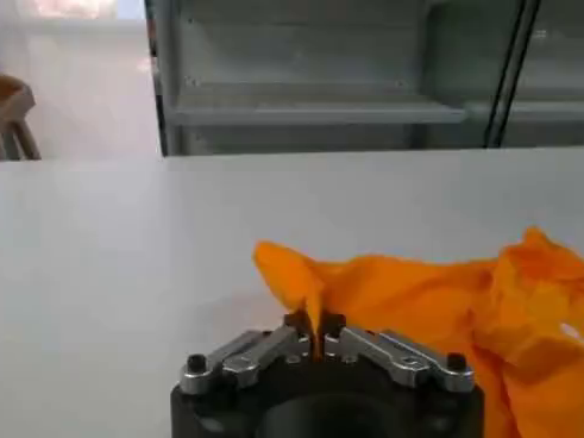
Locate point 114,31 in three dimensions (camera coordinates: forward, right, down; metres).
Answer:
(1.479, -0.670, -0.707)

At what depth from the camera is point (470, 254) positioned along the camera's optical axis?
0.363 meters

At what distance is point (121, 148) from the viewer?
168.4cm

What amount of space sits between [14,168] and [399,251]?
1.613 ft

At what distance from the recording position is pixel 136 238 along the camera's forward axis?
0.367 meters

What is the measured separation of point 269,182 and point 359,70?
3.779ft

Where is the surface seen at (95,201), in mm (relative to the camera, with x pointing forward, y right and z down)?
(433, -217, -19)

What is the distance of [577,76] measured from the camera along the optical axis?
1.642 meters

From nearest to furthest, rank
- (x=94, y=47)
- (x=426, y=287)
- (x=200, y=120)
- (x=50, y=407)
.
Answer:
(x=50, y=407) < (x=426, y=287) < (x=200, y=120) < (x=94, y=47)

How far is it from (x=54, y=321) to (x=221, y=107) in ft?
3.113

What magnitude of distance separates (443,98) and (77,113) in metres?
1.431

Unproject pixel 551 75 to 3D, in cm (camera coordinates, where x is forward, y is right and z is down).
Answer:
(160.7, 106.3, -58.7)

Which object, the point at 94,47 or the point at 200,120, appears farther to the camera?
the point at 94,47

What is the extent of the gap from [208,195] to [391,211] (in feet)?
0.687

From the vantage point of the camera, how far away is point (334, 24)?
1.398 metres

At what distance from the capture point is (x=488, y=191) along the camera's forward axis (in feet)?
1.649

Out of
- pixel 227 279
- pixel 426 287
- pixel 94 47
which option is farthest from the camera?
pixel 94 47

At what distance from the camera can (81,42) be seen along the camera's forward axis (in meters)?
1.487

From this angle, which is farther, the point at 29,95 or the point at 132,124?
the point at 132,124

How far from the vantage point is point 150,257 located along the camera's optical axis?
13.39 inches

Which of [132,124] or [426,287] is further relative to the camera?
[132,124]

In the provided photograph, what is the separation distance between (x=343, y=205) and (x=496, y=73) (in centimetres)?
96.7

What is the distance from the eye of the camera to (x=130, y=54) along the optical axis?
4.993 ft
